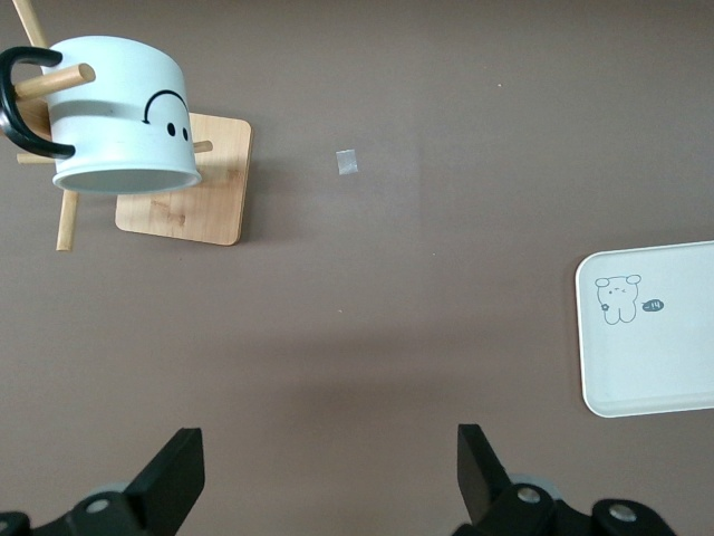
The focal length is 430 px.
1. In standard pixel coordinates, does the small pale scrap seen at [346, 156] have a larger x-coordinate than the cup seen at [119, 127]?
yes
2. If the gripper slid straight sideways into the cup seen at [119, 127], which side of the cup seen at [119, 127], as the camera sees it, would not take the hit, right or left?
left
